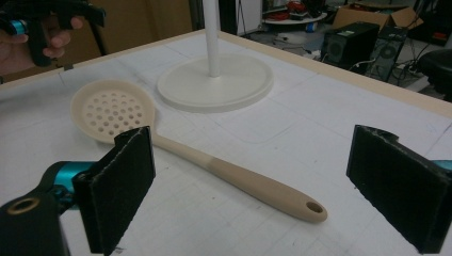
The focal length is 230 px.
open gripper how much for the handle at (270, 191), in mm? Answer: 19 millimeters.
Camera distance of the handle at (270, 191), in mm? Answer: 211 millimeters.
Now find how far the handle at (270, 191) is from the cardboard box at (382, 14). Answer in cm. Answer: 255.0 centimeters.
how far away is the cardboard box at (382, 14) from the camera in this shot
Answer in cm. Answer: 207.2 centimeters.
